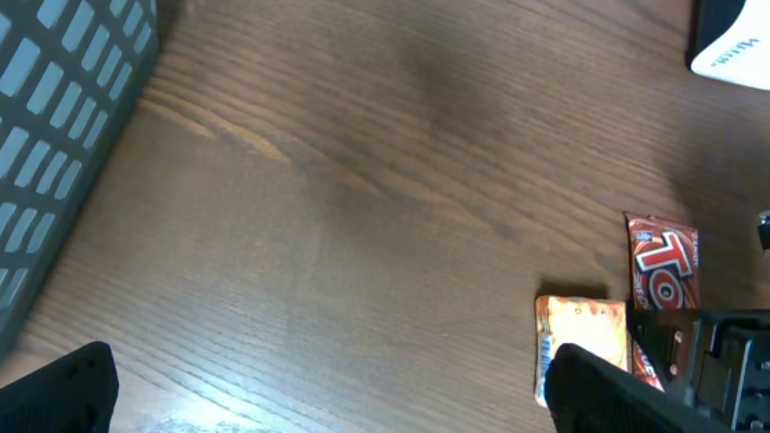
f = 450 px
the brown-and-red chocolate bar located at [664, 241] horizontal side vs hand:
right
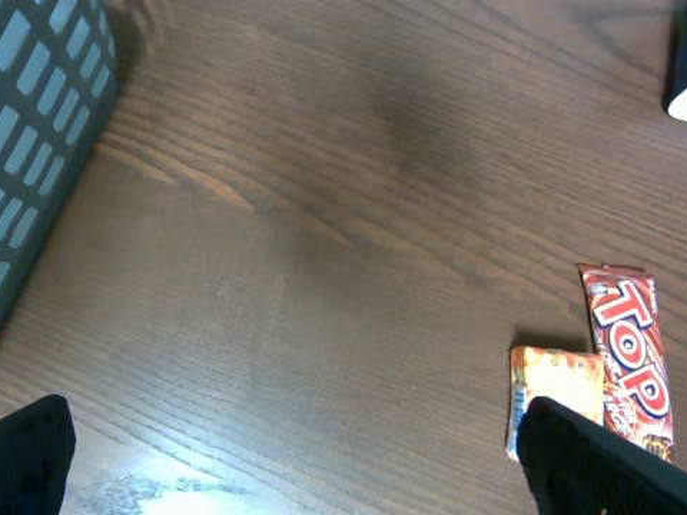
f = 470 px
the brown-and-red chocolate bar located at [617, 285] horizontal side vs hand:
right
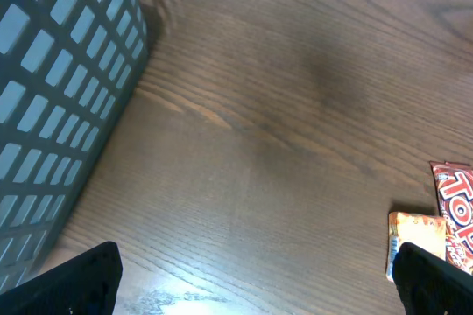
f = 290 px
the brown-and-red chocolate bar located at [454, 174] horizontal side vs hand:
right
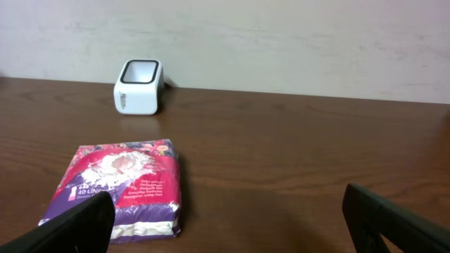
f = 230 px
the red-and-purple packet located at [129, 169] horizontal side vs hand:
left
